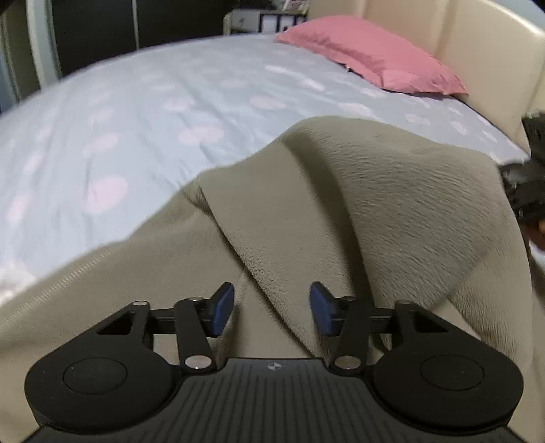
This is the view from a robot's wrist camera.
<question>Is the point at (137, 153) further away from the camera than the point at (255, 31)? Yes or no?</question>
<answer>No.</answer>
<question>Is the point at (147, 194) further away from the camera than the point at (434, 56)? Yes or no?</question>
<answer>No.</answer>
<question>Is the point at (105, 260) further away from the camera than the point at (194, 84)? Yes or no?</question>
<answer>No.</answer>
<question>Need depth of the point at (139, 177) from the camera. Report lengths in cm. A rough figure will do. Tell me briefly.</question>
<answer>Estimated at 29 cm.</answer>
